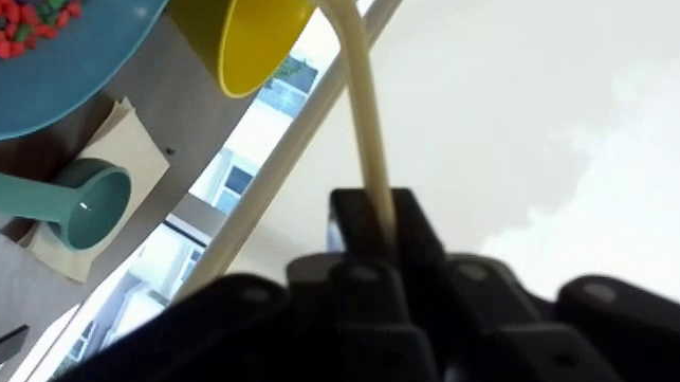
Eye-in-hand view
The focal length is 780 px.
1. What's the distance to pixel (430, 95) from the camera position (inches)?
Around 47.5 in.
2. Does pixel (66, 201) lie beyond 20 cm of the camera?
yes
